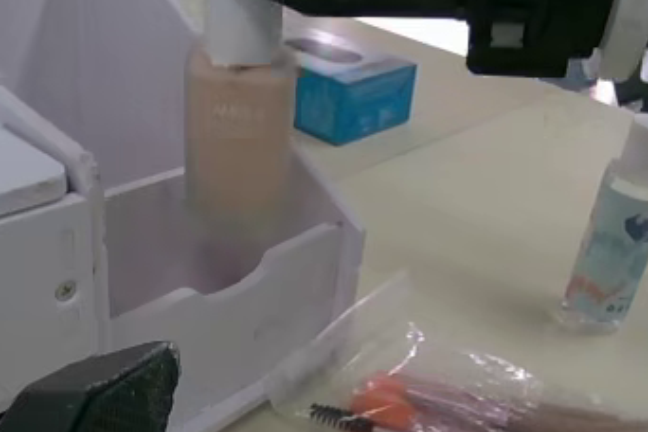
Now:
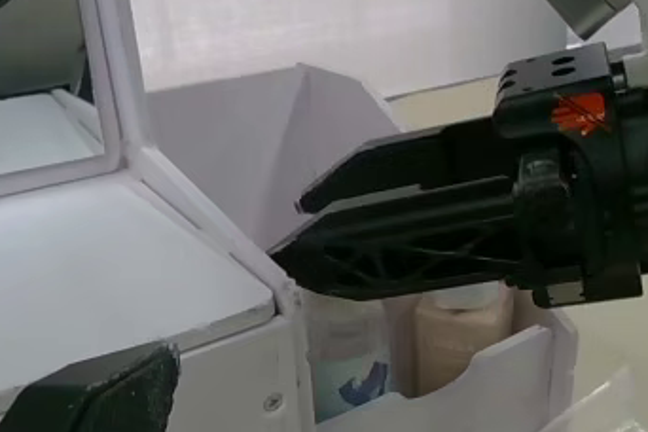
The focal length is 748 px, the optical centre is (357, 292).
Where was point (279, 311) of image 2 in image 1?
[73, 188]
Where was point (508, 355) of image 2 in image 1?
[299, 251]
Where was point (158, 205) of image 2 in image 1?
out of view
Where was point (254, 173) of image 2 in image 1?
[9, 52]
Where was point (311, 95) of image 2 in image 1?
out of view
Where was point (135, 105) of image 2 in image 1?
out of view
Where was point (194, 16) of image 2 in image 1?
out of view
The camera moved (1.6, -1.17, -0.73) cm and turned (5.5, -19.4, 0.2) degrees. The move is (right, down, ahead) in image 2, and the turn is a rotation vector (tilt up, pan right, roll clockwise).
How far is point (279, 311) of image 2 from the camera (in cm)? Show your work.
In image 1: (73, 188)
Lens distortion: small
Corrected for the turn = (73, 188) rotated by (-5.5, 19.4, -0.2) degrees = (340, 266)
Parallax in x = 340 - 279 = 61 px
Pixels from centre = 340 - 357 = -17 px
Depth = (focal length * move right - pixels from centre * move ahead) / parallax = (748 * 1.6 - (-17) * (-0.73)) / 61 = (1196.8 - 12.41) / 61 = 1184.39 / 61 = 19.4 cm
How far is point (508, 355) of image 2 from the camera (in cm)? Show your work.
In image 1: (299, 251)
Lens distortion: small
Corrected for the turn = (299, 251) rotated by (-5.5, 19.4, -0.2) degrees = (557, 323)
Parallax in x = 557 - 508 = 49 px
Pixels from centre = 557 - 357 = 200 px
Depth = (focal length * move right - pixels from centre * move ahead) / parallax = (748 * 1.6 - 200 * (-0.73)) / 49 = (1196.8 - (-146)) / 49 = 1342.8 / 49 = 27.4 cm
